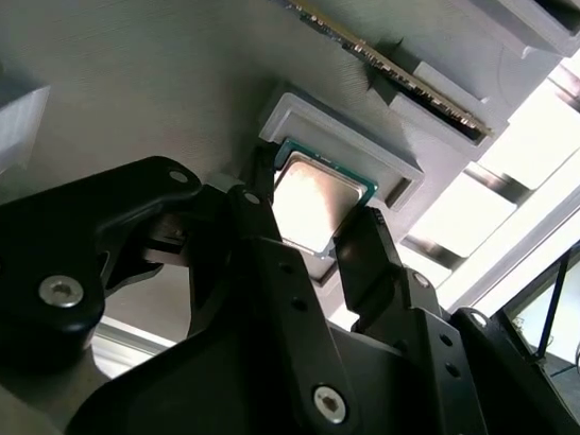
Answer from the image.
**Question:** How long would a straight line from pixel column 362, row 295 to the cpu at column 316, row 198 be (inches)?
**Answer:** 1.5

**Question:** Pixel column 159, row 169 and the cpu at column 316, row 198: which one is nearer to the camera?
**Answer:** pixel column 159, row 169

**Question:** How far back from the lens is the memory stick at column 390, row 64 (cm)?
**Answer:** 11.3

